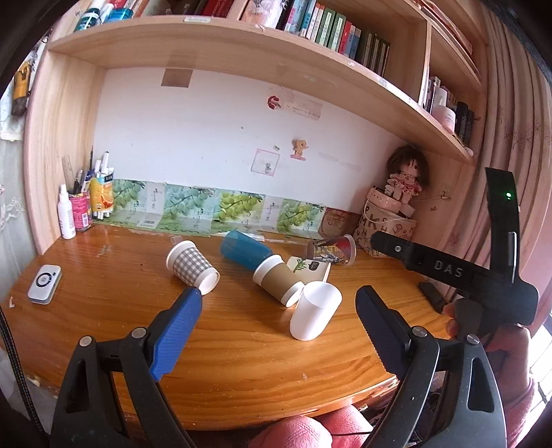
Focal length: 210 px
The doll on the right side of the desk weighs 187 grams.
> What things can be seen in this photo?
There are several cups, a wooden desk, a doll, shelves of books, some bottles, a curtain and parts of a black gripper.
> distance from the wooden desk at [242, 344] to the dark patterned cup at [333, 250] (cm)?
33.8
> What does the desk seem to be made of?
The desk seems to be made of wood.
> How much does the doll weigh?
The doll weighs 187 grams.
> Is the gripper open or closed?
The gripper is open.
